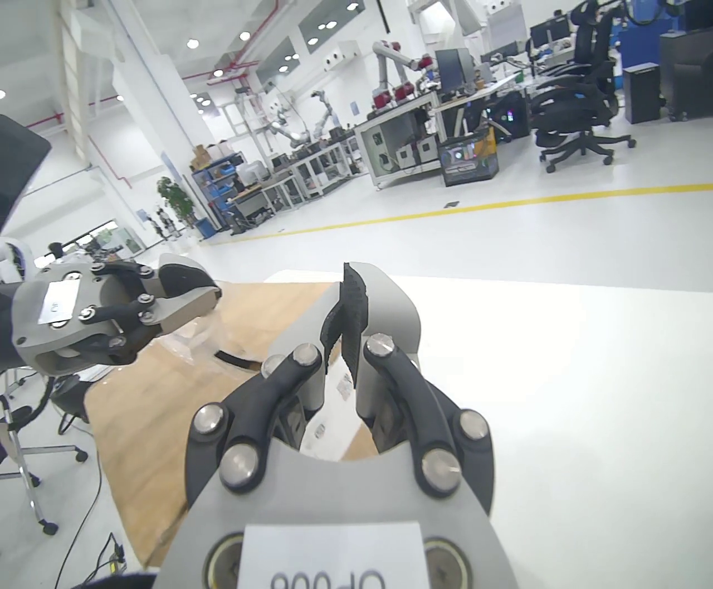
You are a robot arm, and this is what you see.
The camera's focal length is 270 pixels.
Along the camera's viewing axis, pixel column 504, row 387 is 28 cm out.
Along the camera's viewing axis, pixel column 610, row 129 is 226 cm out.
Along the camera's viewing axis, pixel column 184, row 305 is 20 cm out.
Along the camera's viewing axis, pixel column 222, row 181 is 585 cm out.
Along the camera's viewing axis, pixel column 145, row 43 is 450 cm out.
